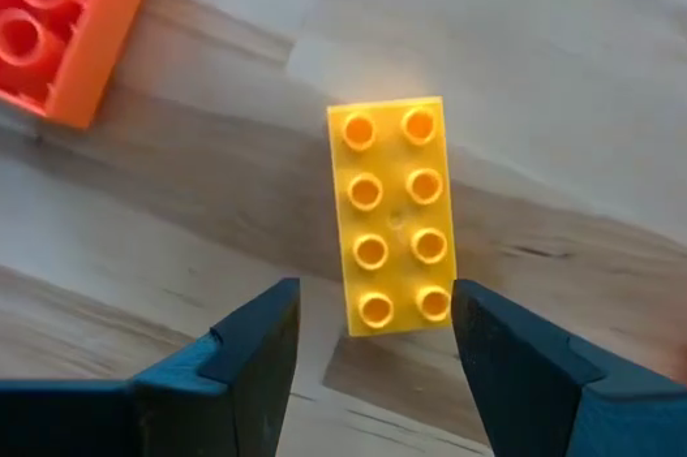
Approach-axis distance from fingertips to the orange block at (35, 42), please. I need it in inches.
Looks like 1.0 in.
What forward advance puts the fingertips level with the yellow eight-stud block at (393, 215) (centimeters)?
Close to 1.3 cm.
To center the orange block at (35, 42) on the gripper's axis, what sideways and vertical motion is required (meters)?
Go 0.093 m left and 0.064 m up.
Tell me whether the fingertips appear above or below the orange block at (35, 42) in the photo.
In the photo, the fingertips are below the orange block at (35, 42).
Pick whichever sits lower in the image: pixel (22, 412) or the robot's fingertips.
In the image, pixel (22, 412) appears lower than the robot's fingertips.
